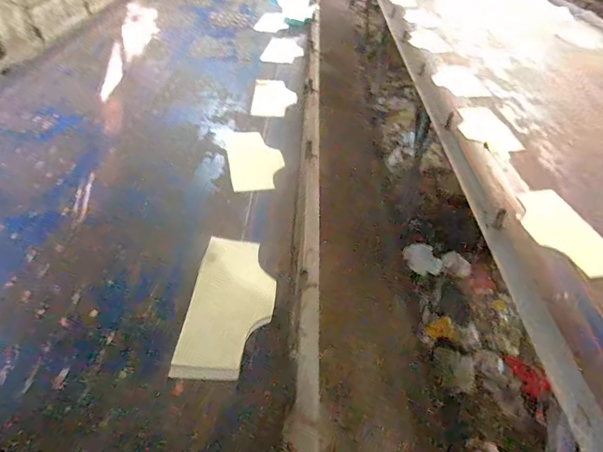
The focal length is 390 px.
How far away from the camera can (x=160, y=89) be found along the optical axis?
1617 millimetres

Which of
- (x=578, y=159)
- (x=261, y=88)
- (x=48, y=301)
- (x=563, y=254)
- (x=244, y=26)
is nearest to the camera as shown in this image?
(x=48, y=301)

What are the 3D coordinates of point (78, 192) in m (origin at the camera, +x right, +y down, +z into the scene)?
(-0.613, -0.093, 1.057)

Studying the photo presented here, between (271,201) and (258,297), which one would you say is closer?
(258,297)

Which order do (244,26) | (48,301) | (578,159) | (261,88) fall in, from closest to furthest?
(48,301), (578,159), (261,88), (244,26)

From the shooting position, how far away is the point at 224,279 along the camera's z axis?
821mm

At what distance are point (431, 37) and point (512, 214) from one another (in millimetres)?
1729

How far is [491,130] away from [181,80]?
129.1 centimetres

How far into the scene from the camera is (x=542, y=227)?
108.5cm

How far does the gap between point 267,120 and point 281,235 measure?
0.624 metres

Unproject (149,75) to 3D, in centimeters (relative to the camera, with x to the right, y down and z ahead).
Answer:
(-66.5, -65.8, 168.7)

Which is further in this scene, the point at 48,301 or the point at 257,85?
the point at 257,85

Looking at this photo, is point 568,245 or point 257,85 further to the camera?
point 257,85

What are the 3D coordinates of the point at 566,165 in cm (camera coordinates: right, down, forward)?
(86.5, -19.8, 126.2)

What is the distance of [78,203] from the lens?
103.4cm

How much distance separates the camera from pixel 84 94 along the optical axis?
1503 millimetres

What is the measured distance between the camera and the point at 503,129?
144.6 cm

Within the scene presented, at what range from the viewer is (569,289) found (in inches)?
35.03

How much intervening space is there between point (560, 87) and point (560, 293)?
133.7 cm

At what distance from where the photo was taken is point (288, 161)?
4.172 ft

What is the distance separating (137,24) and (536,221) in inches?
97.07

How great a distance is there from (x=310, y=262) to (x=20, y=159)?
943mm

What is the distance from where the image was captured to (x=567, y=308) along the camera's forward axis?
2.778 ft
